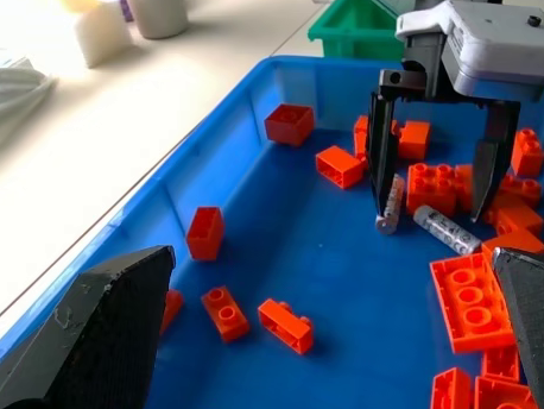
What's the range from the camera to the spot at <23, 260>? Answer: 12.7 inches
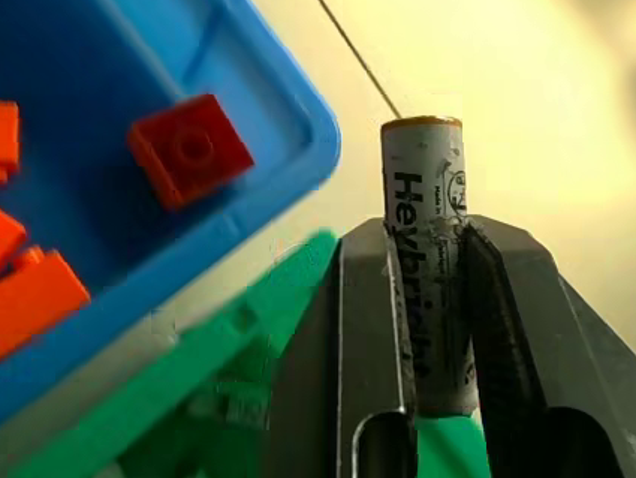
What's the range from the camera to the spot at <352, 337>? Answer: 2.6 inches
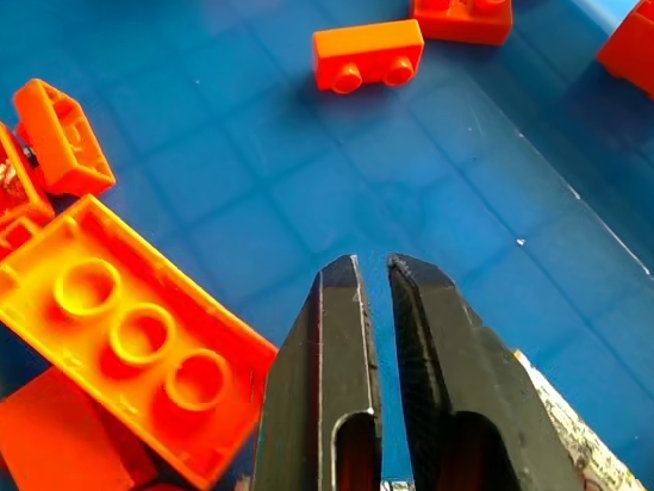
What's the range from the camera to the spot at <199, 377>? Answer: 4.2 inches
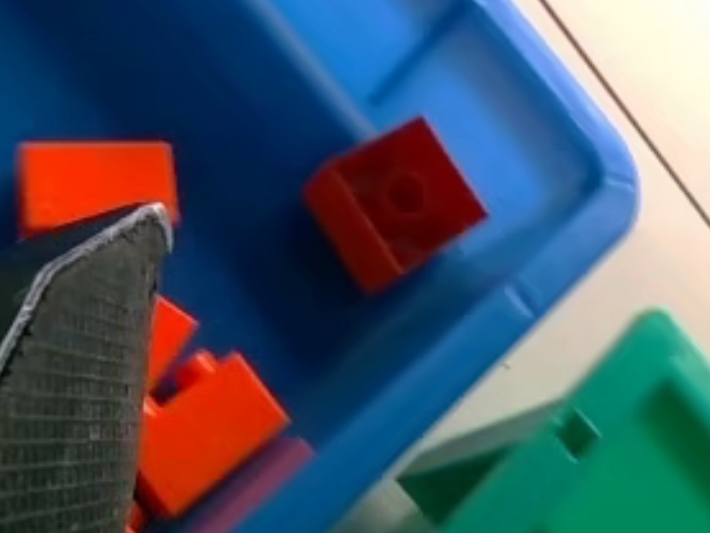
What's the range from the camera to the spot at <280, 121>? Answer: 9.4 inches
